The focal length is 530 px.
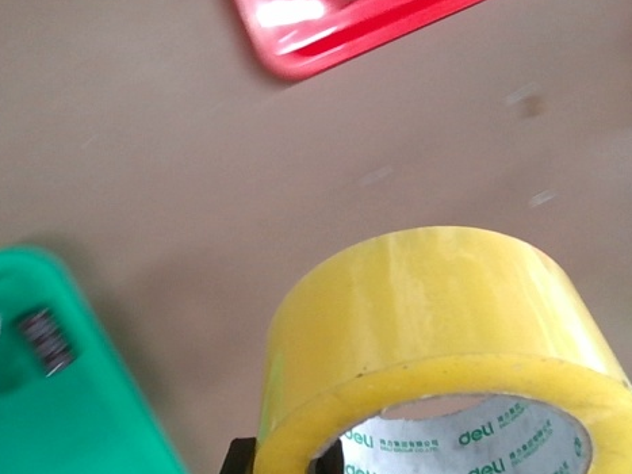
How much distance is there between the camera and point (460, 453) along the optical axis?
0.194 m

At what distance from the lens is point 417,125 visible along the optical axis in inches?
22.23

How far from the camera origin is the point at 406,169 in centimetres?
56.7

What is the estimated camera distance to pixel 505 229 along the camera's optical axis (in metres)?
0.641

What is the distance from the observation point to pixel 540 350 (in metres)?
0.118

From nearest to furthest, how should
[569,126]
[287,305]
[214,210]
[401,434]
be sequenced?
1. [287,305]
2. [401,434]
3. [214,210]
4. [569,126]

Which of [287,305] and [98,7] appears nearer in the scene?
[287,305]

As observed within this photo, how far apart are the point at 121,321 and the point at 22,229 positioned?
11.1 cm

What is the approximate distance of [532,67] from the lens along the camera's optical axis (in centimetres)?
62.0

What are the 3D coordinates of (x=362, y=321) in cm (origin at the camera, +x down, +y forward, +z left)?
(2.2, 13.2, -1.2)

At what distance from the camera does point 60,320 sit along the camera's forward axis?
1.397 ft

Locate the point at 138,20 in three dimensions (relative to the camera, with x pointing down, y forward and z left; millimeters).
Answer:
(-175, 436, 144)

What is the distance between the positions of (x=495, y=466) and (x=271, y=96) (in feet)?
1.277

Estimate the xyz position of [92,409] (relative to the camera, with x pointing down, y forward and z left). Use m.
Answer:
(0.155, 0.460, 0.200)

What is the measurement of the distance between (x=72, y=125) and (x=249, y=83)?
0.508ft

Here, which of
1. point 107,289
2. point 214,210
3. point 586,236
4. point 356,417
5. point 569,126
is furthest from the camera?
point 586,236

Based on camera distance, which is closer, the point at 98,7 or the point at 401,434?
the point at 401,434

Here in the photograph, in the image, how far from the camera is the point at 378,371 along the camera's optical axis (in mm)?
118

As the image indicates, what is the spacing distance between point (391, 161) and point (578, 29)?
304mm

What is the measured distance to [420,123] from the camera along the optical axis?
566 millimetres

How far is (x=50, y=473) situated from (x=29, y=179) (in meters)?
0.258

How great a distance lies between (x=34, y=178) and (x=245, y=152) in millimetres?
176

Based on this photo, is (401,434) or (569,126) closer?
(401,434)
